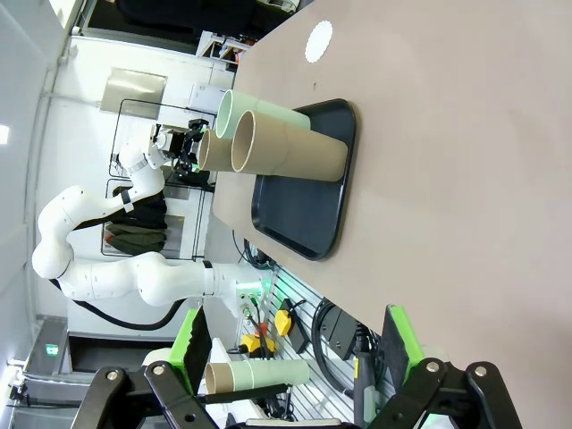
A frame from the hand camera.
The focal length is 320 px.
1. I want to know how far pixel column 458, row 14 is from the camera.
0.29 meters.
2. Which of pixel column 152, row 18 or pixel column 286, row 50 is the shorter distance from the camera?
Pixel column 286, row 50.
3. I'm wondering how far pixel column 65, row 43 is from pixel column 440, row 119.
4.62 meters.
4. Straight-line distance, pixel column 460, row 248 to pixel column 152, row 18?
2.52 meters.
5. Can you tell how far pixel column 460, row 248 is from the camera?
0.30 meters.
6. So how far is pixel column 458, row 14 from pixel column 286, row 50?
0.50 meters.
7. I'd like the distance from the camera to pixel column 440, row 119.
0.33 meters.
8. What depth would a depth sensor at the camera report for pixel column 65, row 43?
3.00 meters.
